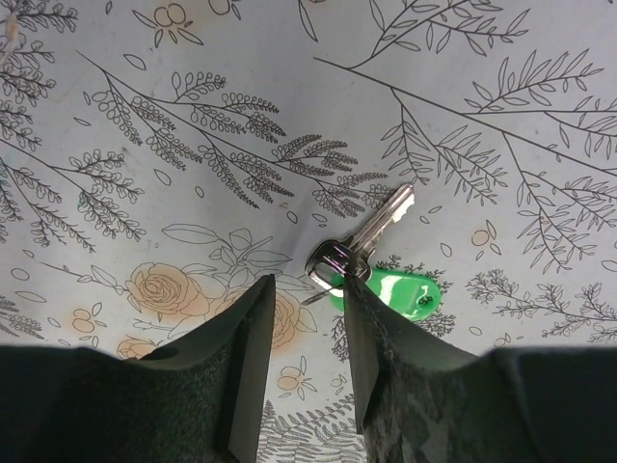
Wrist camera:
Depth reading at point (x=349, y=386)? The camera sees point (x=349, y=386) at a depth of 191 mm.
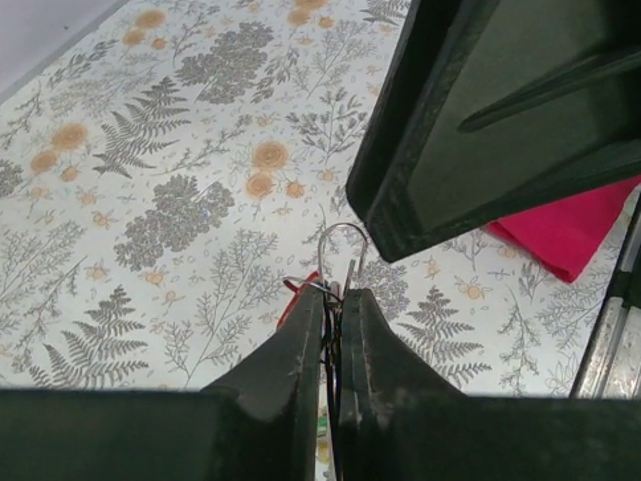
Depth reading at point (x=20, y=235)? The camera sees point (x=20, y=235) at a depth of 539 mm.
